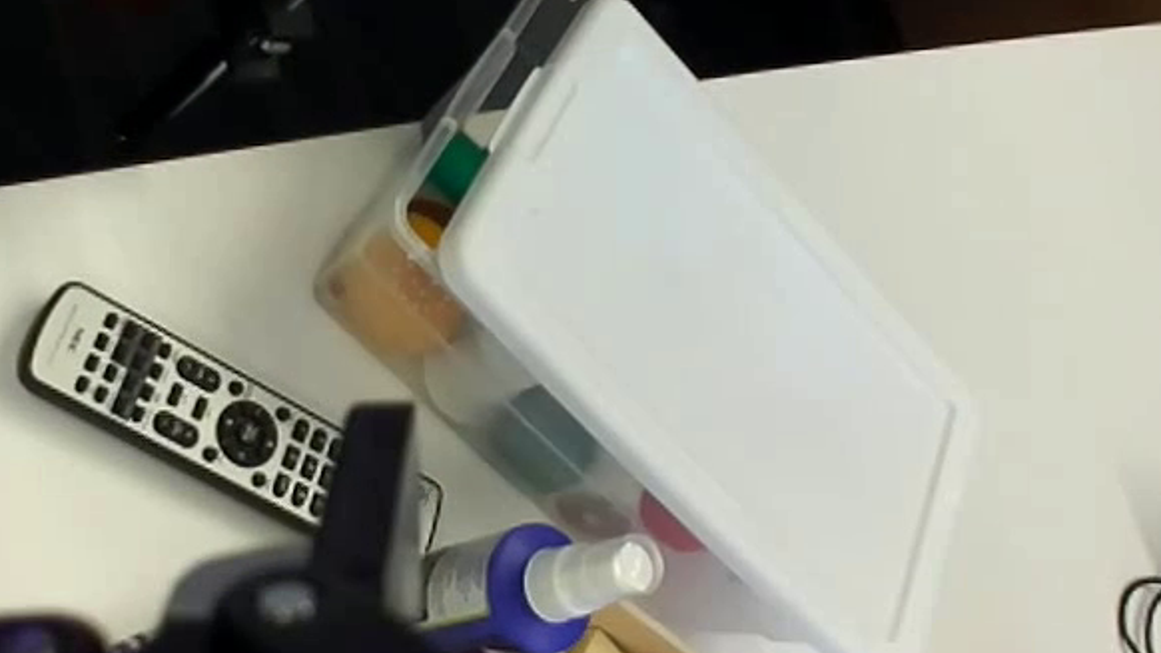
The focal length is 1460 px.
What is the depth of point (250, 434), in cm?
65.1
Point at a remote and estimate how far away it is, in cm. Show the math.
Position in the image: (108, 364)
Opposite edges: (159, 456), (211, 354)
Span in the image = sqrt((211 - 159)^2 + (456 - 354)^2) = 114 px
Actual span ≈ 5.0 cm
Depth = focal length * actual span / span in the image = 1460 * 5.0 / 114 = 64.0 cm
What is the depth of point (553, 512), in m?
0.771
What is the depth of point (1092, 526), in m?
1.140
